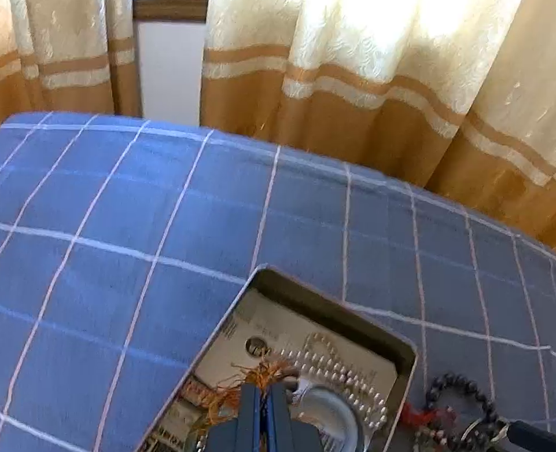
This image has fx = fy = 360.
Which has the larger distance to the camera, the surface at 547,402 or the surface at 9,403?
The surface at 547,402.

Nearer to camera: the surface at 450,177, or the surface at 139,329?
The surface at 139,329.

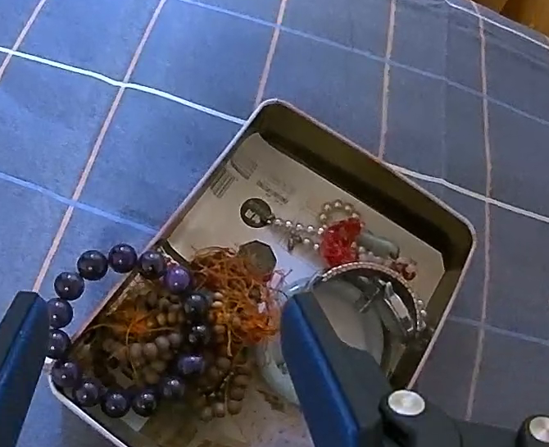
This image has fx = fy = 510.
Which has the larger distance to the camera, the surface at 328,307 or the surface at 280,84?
The surface at 280,84.

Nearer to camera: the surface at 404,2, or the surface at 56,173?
The surface at 56,173.

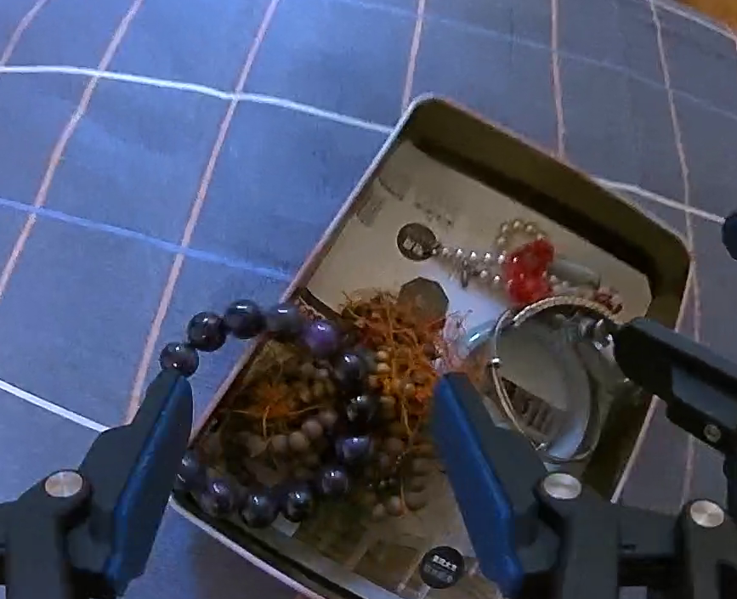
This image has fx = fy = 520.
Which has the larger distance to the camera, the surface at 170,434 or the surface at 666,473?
The surface at 666,473.

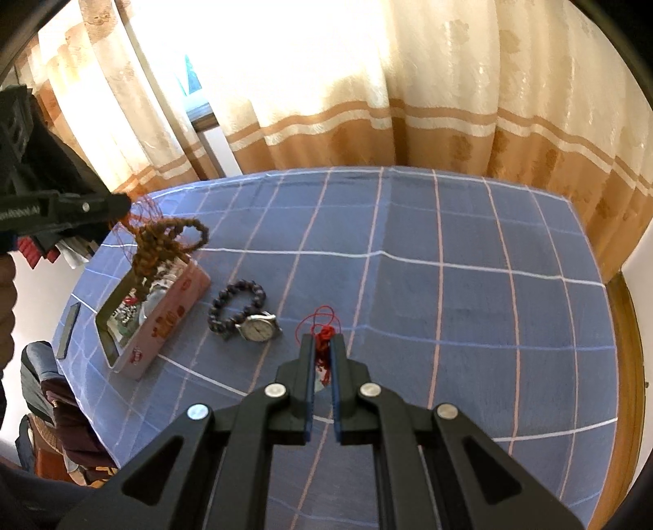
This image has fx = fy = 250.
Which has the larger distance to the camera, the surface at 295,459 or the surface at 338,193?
The surface at 338,193.

